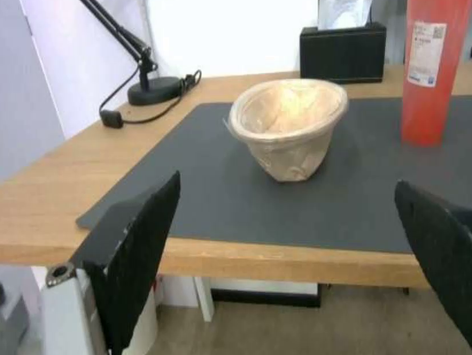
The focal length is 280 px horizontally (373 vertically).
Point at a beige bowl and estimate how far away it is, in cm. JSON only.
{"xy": [285, 119], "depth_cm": 42.9}
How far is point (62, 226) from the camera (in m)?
0.333
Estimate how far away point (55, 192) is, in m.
0.401
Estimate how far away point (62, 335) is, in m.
0.060
